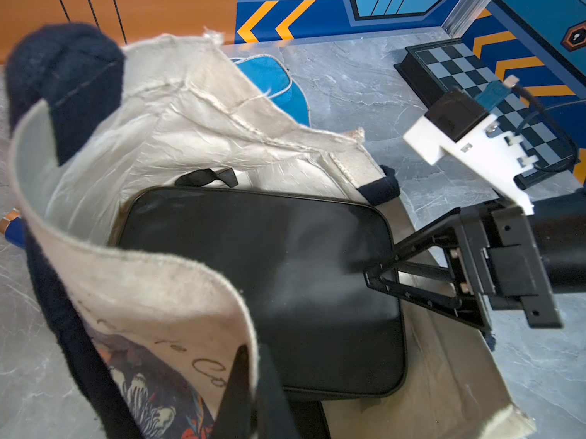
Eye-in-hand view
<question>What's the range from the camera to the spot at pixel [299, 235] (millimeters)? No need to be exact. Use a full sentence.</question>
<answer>The spot at pixel [299, 235] lies at roughly 265 mm from the camera.</answer>
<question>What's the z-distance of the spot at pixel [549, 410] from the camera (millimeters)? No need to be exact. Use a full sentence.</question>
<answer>The camera's distance to the spot at pixel [549, 410] comes out to 370 mm.</answer>
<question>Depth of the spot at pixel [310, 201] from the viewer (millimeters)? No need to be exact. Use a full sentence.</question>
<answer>Measured from the camera, the spot at pixel [310, 201] is 276 mm away.</answer>
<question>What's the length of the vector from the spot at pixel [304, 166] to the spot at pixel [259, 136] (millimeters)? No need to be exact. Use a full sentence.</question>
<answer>The spot at pixel [304, 166] and the spot at pixel [259, 136] sit about 64 mm from each other.</answer>
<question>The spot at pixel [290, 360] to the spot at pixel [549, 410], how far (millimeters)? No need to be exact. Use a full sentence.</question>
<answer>The estimated distance from the spot at pixel [549, 410] to the spot at pixel [290, 360] is 354 mm.</answer>
